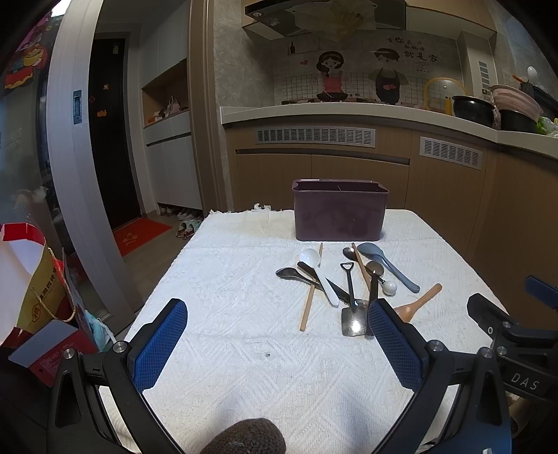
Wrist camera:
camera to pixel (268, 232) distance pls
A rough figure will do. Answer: It's roughly 47 centimeters from the lens.
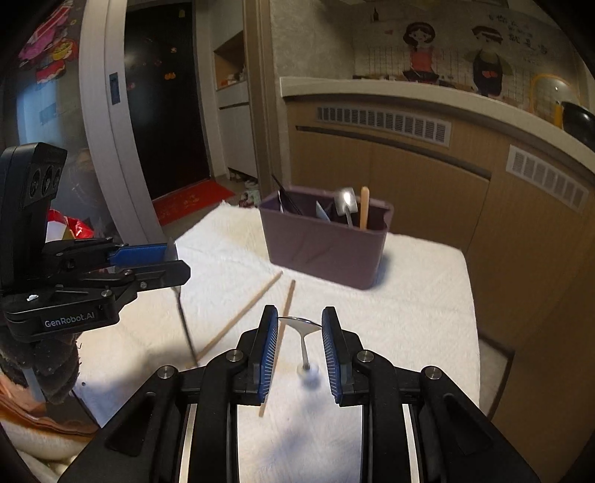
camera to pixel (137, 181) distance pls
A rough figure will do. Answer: It's roughly 77 centimeters from the lens.
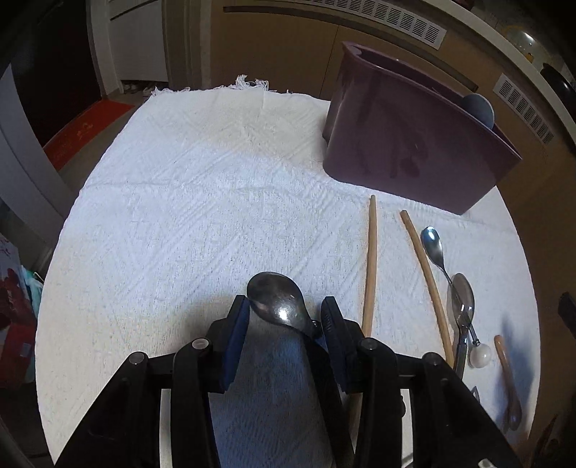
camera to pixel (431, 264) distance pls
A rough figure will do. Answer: It's roughly 16 centimeters from the lens.
